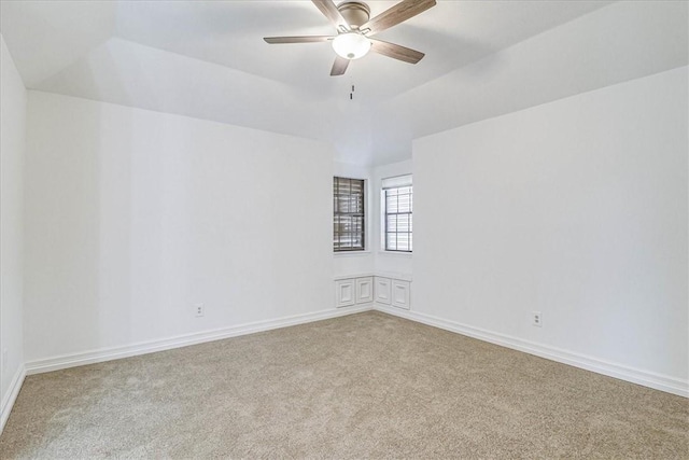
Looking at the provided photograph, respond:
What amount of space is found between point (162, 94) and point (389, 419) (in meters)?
3.35

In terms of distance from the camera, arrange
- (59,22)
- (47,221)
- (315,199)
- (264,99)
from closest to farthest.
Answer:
1. (59,22)
2. (47,221)
3. (264,99)
4. (315,199)

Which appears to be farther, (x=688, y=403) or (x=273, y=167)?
(x=273, y=167)

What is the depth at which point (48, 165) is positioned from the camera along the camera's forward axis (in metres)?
2.98

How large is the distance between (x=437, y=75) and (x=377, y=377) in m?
2.77

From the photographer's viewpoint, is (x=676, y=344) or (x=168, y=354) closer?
(x=676, y=344)

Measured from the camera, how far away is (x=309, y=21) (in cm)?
247

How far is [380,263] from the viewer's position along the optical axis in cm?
564

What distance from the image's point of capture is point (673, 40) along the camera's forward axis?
2.39 meters

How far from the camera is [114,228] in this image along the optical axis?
325 centimetres

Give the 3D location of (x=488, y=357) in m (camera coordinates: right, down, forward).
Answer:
(1.34, 1.18, 3.26)

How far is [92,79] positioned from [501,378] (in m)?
4.18

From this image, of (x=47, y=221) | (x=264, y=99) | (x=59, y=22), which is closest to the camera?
(x=59, y=22)

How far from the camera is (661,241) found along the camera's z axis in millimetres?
2629

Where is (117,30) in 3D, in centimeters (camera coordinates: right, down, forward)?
(-166, -146, 257)

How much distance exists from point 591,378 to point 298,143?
3795 mm

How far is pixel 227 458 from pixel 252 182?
2.87 metres

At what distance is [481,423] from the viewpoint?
2.14 meters

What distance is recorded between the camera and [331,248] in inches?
187

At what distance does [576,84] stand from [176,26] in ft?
10.5

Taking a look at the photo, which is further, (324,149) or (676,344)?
(324,149)

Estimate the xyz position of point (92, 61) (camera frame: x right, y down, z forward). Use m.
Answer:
(-2.02, -1.34, 2.80)

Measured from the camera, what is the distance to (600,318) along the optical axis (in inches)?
115
